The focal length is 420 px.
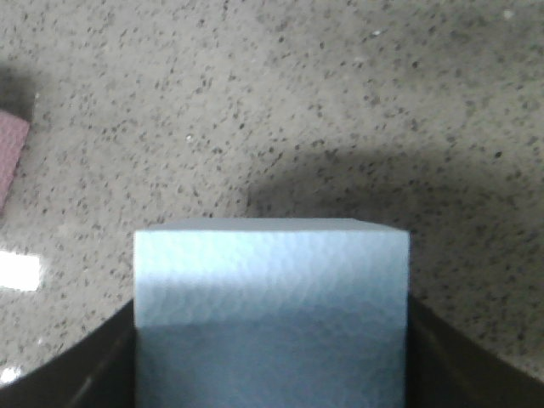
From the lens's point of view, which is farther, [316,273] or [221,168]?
[221,168]

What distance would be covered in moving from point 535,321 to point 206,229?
13.2 cm

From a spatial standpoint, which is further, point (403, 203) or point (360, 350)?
point (403, 203)

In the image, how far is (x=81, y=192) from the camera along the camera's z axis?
199 millimetres

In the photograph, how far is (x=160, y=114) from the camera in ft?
0.623

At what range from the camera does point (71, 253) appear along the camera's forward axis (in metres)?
0.200

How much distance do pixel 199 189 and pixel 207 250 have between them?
0.329 feet

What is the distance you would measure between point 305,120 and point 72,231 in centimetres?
12.1

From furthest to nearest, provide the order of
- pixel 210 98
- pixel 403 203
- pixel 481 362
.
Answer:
pixel 210 98, pixel 403 203, pixel 481 362

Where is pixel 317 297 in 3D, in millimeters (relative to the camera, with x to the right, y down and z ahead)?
(10, 21, 87)

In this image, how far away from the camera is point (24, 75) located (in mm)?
207

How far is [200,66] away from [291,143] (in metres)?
0.054

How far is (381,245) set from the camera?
8.8cm

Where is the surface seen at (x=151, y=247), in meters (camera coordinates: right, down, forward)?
(-0.024, 0.011, 0.087)

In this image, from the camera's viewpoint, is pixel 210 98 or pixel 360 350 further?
pixel 210 98

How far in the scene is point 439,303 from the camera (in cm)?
16.1

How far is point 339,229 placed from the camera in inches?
3.57

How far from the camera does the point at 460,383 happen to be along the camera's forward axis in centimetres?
7.0

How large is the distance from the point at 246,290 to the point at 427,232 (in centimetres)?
10.0

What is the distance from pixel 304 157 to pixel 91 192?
10.2 cm

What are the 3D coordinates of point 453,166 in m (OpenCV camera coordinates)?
(0.070, -0.011, 0.160)

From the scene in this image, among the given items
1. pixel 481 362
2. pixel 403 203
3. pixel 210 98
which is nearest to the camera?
pixel 481 362

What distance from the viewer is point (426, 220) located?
162mm
